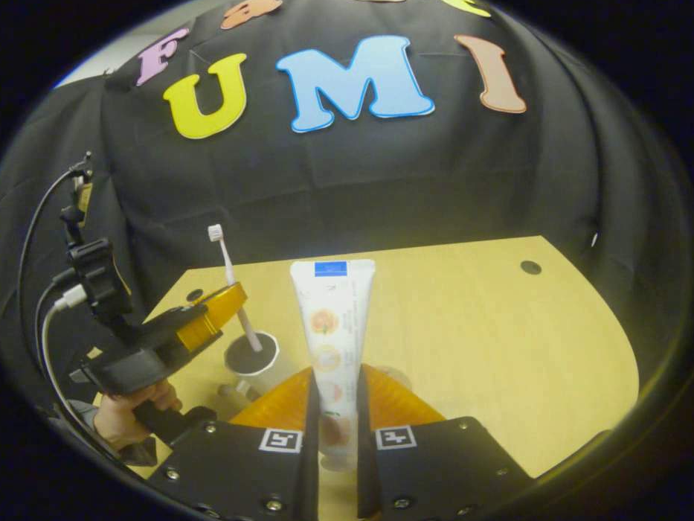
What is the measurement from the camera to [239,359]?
258mm

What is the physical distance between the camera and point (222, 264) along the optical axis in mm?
768

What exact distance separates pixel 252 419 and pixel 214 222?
75.8 cm

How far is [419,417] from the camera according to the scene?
7.8 centimetres

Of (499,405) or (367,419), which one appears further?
(499,405)

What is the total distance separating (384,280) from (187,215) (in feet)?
2.231

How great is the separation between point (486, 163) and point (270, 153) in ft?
1.886

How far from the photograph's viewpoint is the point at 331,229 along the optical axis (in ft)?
2.211

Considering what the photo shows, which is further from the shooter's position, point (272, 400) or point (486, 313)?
point (486, 313)

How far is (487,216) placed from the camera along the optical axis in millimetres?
574

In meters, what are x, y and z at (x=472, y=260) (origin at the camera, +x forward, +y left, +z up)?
(0.523, -0.305, 0.003)

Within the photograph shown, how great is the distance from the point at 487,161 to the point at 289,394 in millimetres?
667

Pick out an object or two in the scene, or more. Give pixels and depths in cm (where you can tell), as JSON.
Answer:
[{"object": "toothbrush", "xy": [228, 271]}, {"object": "wooden desktop", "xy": [468, 349], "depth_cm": 31.3}, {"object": "white toothpaste tube", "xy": [333, 319], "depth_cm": 10.6}, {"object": "white cup", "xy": [251, 362], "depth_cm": 26.5}]

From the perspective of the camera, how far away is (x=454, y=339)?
0.337m

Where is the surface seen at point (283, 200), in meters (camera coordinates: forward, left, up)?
(0.642, 0.177, 0.194)

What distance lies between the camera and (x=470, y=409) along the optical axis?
221 mm

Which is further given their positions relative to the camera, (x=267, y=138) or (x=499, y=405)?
(x=267, y=138)

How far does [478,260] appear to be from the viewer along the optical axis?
20.31 inches
